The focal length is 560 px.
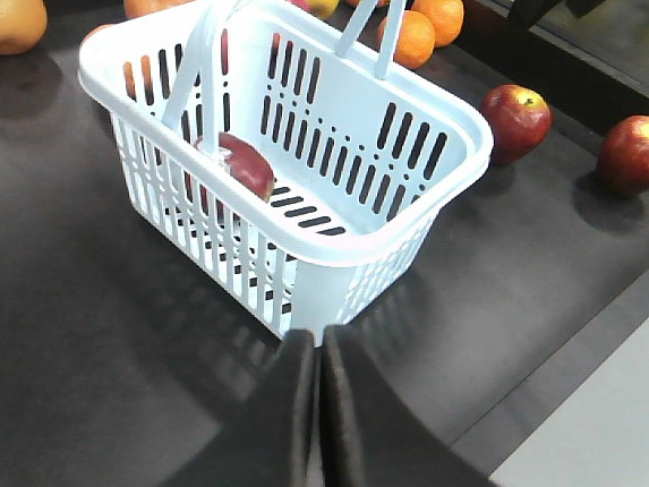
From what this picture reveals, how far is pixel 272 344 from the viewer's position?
0.428 m

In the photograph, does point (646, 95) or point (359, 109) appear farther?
point (646, 95)

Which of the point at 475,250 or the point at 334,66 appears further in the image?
the point at 475,250

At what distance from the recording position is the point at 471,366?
44.2 cm

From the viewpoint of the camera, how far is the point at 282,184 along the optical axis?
550 millimetres

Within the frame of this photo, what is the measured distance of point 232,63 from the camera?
1.666ft

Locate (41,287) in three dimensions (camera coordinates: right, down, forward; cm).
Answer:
(-21.7, 3.3, 43.2)

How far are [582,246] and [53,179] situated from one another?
0.505m

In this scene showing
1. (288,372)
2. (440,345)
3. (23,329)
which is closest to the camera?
(288,372)

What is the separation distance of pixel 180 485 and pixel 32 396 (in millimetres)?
364

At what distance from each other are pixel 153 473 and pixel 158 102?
0.287 meters

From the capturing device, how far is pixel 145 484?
34.9 cm

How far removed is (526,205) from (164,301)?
1.225ft

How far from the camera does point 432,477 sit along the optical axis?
66 mm

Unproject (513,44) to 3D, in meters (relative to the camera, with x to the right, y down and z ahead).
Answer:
(0.250, -0.263, 0.739)

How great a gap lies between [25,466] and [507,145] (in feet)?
1.636

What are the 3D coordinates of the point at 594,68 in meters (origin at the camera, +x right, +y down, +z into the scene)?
(0.322, -0.210, 0.672)

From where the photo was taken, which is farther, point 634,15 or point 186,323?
point 634,15

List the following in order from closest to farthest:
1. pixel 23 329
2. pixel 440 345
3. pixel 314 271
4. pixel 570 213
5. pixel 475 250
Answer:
pixel 314 271, pixel 23 329, pixel 440 345, pixel 475 250, pixel 570 213

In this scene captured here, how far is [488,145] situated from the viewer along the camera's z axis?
0.385 meters

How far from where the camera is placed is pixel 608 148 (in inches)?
23.18

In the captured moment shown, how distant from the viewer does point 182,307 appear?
1.442 feet

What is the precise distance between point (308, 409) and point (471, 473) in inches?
1.12
